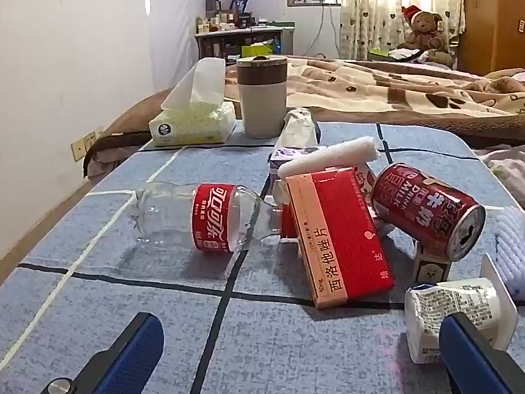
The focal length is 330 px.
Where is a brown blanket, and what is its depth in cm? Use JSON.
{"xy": [470, 103], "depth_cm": 96.2}
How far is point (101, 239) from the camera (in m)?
0.306
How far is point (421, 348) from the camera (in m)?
0.173
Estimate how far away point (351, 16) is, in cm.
235.3
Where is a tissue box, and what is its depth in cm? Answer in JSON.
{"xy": [192, 120], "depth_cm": 50.6}
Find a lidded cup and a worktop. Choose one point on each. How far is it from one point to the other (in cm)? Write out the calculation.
Lidded cup: at (262, 96), depth ~ 50.9 cm
Worktop: at (306, 381), depth ~ 18.6 cm
Gap in the image plane ~ 30.2 cm
Depth gap = 50.9 - 18.6 = 32.3 cm
Straight-line distance = sqrt(gap in the image plane**2 + depth gap**2) = sqrt(30.2**2 + 32.3**2) = 44.2 cm
